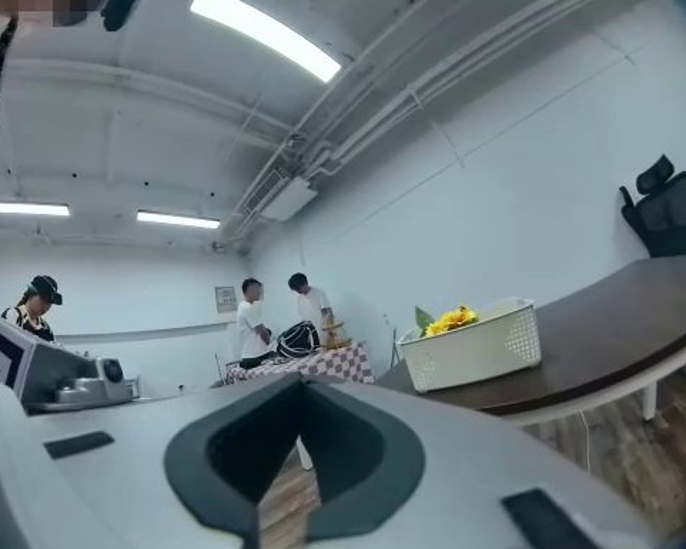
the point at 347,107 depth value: 205 cm
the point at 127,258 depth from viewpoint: 260 cm
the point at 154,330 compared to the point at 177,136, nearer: the point at 177,136
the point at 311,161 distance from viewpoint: 244 cm
